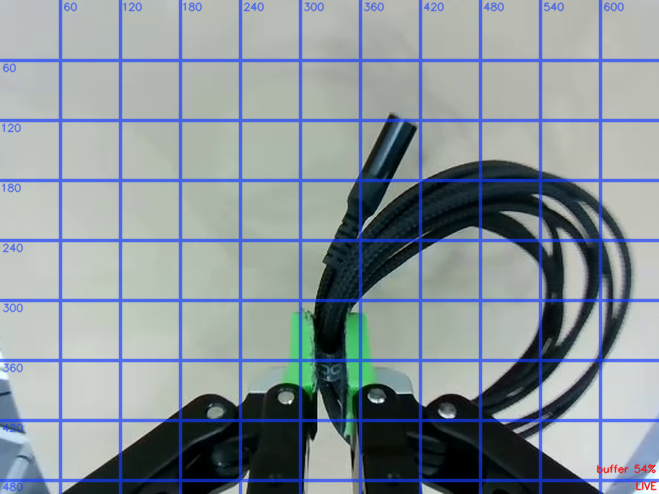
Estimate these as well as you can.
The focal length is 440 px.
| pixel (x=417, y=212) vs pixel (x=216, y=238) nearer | pixel (x=417, y=212) |
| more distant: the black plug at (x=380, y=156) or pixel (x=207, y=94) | pixel (x=207, y=94) |
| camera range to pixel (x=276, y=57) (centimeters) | 19 |
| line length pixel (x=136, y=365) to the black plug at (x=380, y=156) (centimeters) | 20 |
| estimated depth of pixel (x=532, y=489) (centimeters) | 8 |
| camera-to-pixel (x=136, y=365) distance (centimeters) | 25 |
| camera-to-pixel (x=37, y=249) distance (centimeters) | 21 |
